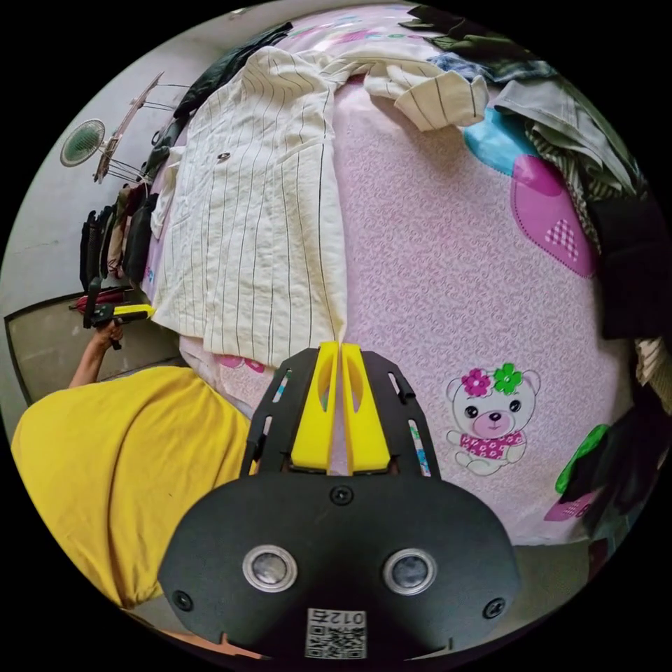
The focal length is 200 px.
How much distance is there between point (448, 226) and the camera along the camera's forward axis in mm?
136

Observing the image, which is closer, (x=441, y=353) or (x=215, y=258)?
(x=441, y=353)

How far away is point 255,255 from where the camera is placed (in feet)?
0.697

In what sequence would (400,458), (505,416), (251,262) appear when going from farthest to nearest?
1. (251,262)
2. (505,416)
3. (400,458)

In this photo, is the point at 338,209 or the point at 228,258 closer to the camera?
the point at 338,209

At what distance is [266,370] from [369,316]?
155 millimetres

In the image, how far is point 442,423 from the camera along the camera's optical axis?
167 mm

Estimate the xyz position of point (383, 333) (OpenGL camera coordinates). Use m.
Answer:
(0.042, 0.009, -0.179)

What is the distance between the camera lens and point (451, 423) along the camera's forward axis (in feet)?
0.534

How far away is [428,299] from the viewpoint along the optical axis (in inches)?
6.18

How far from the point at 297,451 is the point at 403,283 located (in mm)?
154

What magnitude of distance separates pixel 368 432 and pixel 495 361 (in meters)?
0.147

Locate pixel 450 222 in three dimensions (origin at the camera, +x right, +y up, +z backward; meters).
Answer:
(0.097, 0.103, -0.134)

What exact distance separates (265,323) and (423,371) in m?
0.180

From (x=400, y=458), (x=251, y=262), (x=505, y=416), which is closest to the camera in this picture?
(x=400, y=458)

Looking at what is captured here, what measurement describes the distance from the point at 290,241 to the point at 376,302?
113mm

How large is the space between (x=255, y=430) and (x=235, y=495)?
0.027 meters

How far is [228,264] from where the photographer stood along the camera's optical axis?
23.2cm

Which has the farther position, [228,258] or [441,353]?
[228,258]

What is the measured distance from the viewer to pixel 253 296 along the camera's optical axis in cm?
22.3

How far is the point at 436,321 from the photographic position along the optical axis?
0.158m

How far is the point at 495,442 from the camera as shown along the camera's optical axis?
0.476ft

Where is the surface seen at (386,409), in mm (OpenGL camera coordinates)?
(20, -27, -77)
